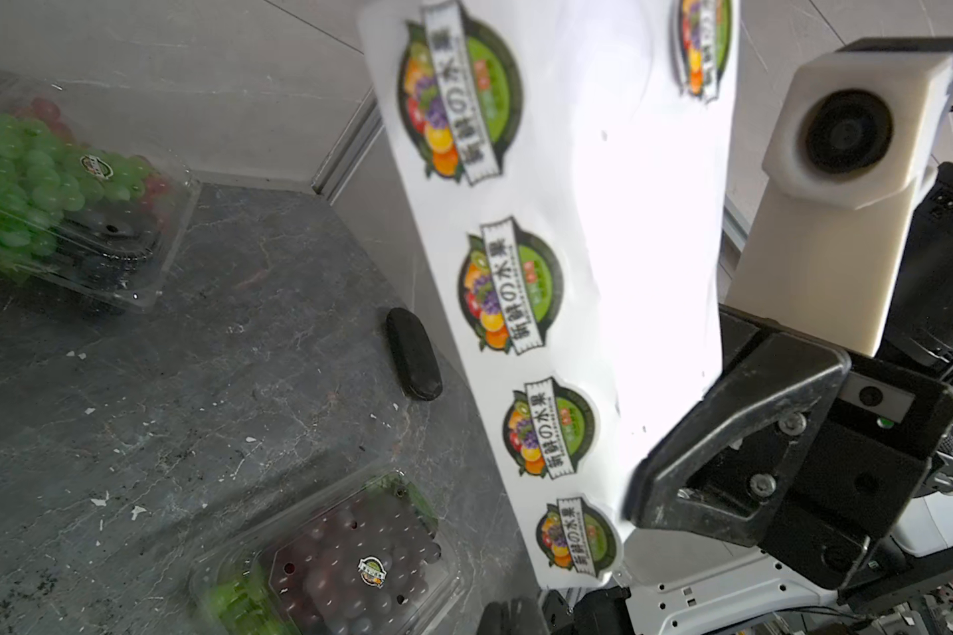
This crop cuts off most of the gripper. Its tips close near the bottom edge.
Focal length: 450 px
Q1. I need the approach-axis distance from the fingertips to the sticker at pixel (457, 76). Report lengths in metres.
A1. 0.012 metres

